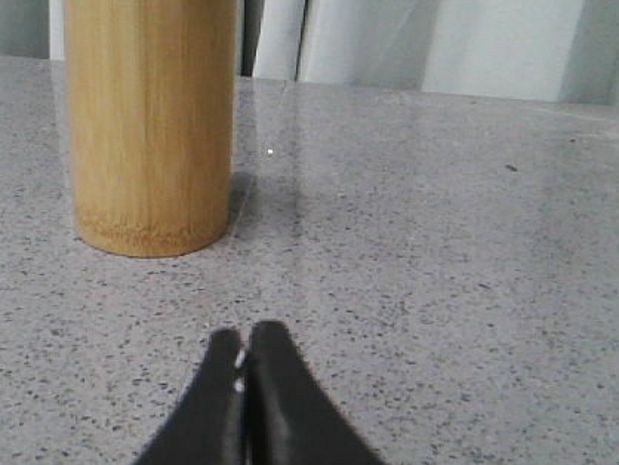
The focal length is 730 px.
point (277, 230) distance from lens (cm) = 38.4
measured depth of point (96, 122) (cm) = 31.5
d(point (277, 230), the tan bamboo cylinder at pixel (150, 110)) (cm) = 10.4
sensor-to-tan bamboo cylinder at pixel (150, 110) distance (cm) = 31.0
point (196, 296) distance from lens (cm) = 31.7
